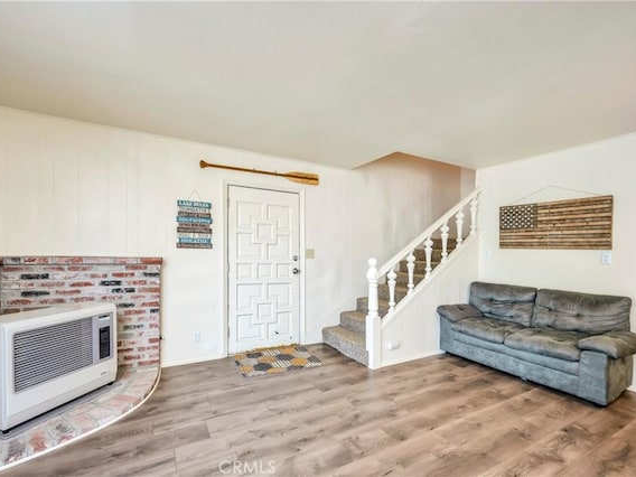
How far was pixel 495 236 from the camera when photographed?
418 cm

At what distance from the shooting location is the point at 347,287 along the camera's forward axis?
14.4ft

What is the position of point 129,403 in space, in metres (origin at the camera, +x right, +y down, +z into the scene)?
(-1.48, 1.29, 2.32)

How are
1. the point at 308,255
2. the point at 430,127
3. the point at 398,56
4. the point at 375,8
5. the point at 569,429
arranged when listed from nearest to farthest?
the point at 375,8
the point at 398,56
the point at 569,429
the point at 430,127
the point at 308,255

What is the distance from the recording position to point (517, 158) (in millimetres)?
3884

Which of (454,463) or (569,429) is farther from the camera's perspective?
(569,429)

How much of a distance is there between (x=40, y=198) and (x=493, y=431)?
4123mm

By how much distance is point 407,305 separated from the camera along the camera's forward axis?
3605 millimetres

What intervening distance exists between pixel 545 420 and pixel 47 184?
15.0 feet

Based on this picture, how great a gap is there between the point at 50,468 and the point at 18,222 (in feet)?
6.60

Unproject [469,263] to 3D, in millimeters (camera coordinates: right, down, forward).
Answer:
(2053, 343, 4224)

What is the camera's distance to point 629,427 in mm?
2327

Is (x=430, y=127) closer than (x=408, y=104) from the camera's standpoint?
No

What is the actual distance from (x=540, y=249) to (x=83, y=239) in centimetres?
494

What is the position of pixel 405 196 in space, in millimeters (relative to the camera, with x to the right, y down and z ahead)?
(1422, -684, 5024)

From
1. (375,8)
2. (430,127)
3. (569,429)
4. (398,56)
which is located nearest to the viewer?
(375,8)

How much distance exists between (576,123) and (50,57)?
4.10 m

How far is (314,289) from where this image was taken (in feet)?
13.5

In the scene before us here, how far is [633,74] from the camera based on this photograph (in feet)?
6.76

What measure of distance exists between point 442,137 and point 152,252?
10.6ft

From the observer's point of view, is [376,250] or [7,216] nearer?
[7,216]

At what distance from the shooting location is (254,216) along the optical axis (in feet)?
12.2

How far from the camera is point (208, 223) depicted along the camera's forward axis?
339 centimetres
